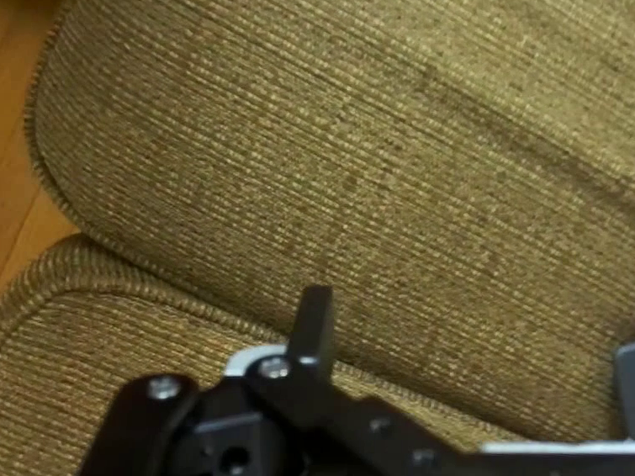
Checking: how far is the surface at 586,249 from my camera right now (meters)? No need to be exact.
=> Approximately 0.26 meters
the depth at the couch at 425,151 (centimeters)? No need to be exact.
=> Approximately 25 centimeters
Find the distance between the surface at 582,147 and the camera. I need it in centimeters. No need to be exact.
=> Approximately 25 centimeters
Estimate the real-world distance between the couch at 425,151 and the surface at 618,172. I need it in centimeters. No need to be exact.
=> Approximately 8 centimeters
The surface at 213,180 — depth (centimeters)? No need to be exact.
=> Approximately 26 centimeters
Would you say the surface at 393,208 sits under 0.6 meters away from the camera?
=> Yes
